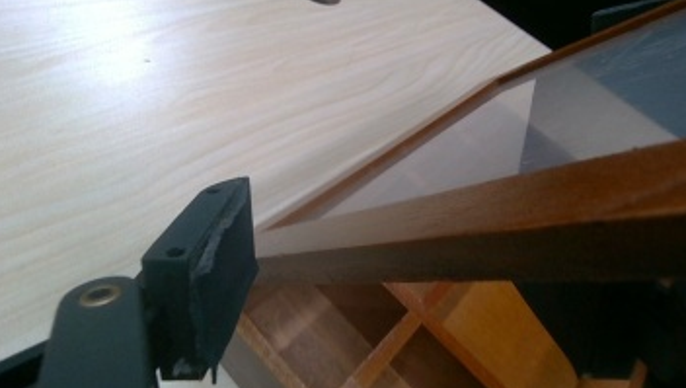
Which has the larger distance to the camera, the spot at (527, 39) or the spot at (18, 141)?
(a) the spot at (18, 141) (b) the spot at (527, 39)
b
Depth reading at the spot at (322, 160)?
(a) 16.7 cm (b) 30.3 cm
b
How far does the camera sit from the spot at (22, 127)?
(a) 3.5 cm (b) 24.6 cm (c) 12.9 cm (d) 6.8 cm
b
What is the direct line distance between the spot at (18, 141) and the spot at (22, 127) (centimetres)?
1.1 cm
The spot at (6, 123) is how far from the spot at (269, 158)?
(a) 29.0 cm (b) 8.4 cm (c) 15.6 cm (d) 4.5 cm
c
